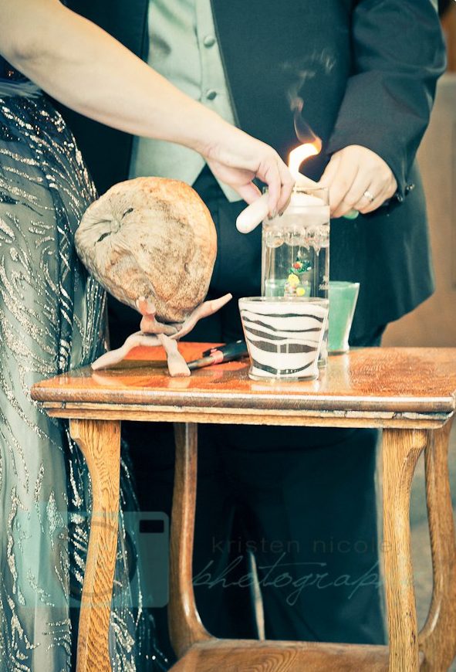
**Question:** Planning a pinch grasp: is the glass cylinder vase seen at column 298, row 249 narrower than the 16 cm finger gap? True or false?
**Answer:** true

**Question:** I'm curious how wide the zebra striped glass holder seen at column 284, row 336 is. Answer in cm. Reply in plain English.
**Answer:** For the zebra striped glass holder seen at column 284, row 336, the width is 8.5 cm.

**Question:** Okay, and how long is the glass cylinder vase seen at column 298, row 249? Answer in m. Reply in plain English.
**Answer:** The true length of the glass cylinder vase seen at column 298, row 249, not its pixel size, is 0.201 m.

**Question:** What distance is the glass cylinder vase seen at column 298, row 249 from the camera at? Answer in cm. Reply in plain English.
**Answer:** Seen from the camera, the glass cylinder vase seen at column 298, row 249 lies at a depth of 161.9 cm.

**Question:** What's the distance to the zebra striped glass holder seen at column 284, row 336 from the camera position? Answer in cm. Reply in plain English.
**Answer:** The zebra striped glass holder seen at column 284, row 336 is at a depth of 145.8 cm.

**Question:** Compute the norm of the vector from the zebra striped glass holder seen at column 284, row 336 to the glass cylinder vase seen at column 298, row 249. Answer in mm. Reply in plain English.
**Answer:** The glass cylinder vase seen at column 298, row 249 lies at a distance from the zebra striped glass holder seen at column 284, row 336 of about 189 mm.

